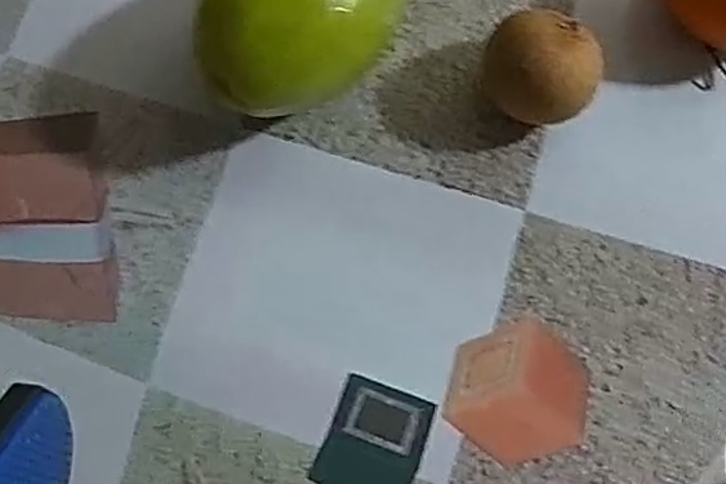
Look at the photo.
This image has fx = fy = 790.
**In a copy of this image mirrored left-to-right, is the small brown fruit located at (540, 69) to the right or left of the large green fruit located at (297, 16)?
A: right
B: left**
B

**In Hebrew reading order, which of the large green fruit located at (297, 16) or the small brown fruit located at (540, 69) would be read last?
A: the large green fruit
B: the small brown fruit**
A

